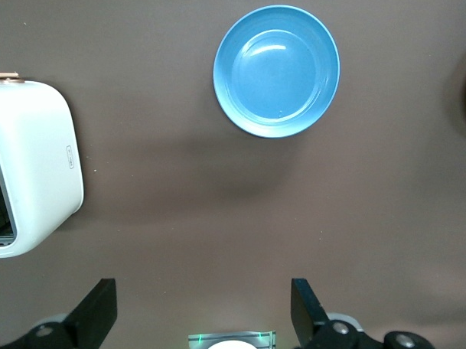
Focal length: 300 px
sideways alignment to the white toaster ... Left by 23.7 centimetres.
the blue plate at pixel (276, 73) offset from gripper (L/R) ... Right by 9.5 centimetres.
forward TCP travel left to the blue plate ... 33.3 centimetres.
